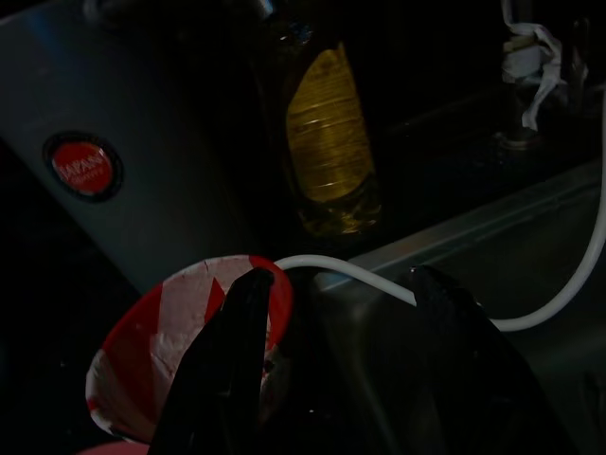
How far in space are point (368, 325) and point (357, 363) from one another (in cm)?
4.4

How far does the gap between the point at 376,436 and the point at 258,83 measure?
0.284 meters

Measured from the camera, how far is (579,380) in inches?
16.61

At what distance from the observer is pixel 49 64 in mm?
217

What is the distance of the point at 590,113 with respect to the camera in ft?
1.320

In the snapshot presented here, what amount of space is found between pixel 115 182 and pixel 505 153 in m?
0.381

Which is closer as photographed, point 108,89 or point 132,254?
point 108,89

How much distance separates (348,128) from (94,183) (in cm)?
21.2

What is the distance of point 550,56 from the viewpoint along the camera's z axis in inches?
13.21

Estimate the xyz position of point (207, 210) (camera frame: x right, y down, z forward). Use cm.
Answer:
(-8.1, -1.3, 30.8)

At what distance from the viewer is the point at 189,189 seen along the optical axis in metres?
0.291

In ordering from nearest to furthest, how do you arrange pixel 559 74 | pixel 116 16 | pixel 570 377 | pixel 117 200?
1. pixel 116 16
2. pixel 117 200
3. pixel 559 74
4. pixel 570 377

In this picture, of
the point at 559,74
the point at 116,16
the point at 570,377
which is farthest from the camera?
the point at 570,377

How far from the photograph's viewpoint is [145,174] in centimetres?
26.5

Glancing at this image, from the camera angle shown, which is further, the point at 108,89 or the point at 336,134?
the point at 336,134

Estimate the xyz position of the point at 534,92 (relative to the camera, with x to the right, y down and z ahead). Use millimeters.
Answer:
(210, -125, 357)

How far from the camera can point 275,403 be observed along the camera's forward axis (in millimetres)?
206

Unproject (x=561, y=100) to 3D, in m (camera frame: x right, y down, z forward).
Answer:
(0.226, -0.113, 0.344)

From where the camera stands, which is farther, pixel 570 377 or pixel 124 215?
pixel 570 377

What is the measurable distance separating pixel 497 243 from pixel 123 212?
1.108 ft

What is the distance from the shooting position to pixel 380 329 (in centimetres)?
34.7

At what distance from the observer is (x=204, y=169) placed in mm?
300

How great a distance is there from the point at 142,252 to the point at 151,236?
0.018 m
